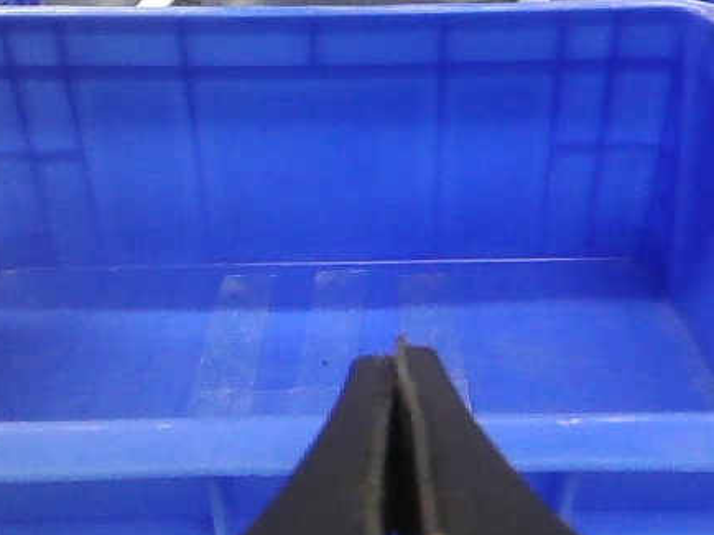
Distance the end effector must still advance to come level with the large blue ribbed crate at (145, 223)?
334 millimetres
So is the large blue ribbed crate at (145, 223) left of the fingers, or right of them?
left
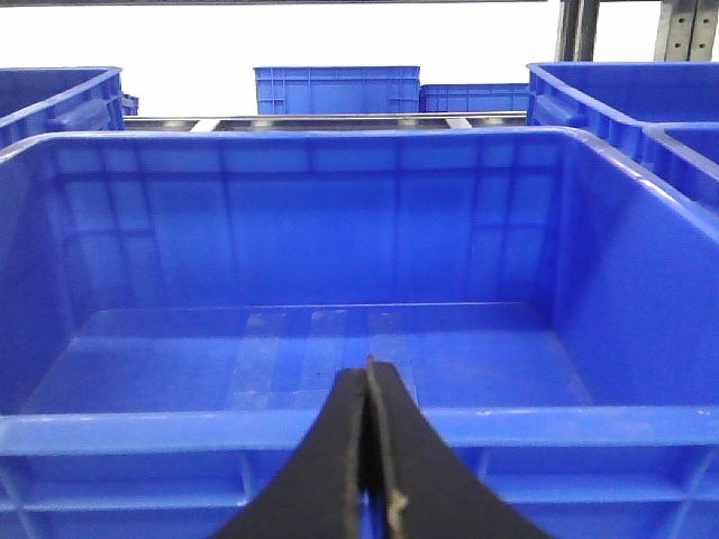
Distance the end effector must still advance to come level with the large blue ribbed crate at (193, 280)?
335 millimetres
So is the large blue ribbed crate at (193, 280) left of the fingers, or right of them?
left
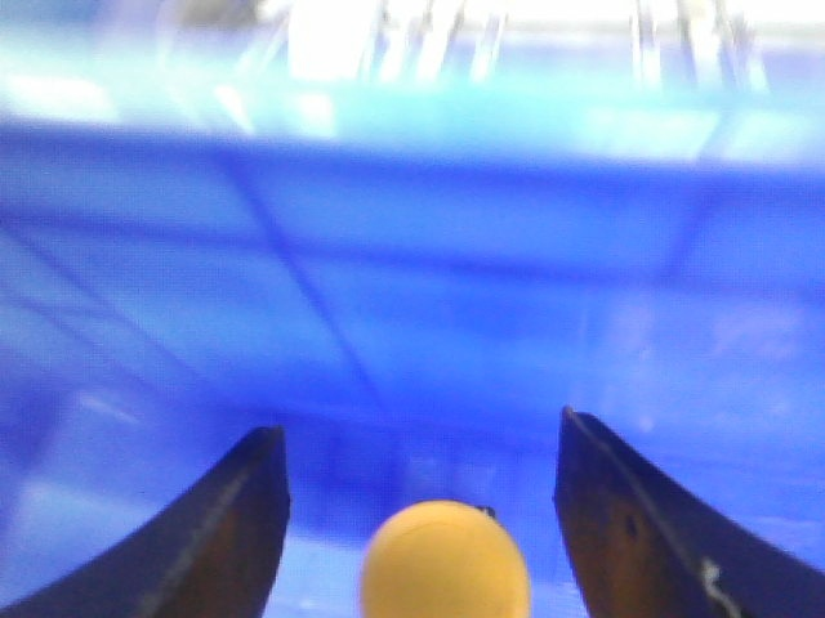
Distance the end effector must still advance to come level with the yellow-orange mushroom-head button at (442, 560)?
13 millimetres
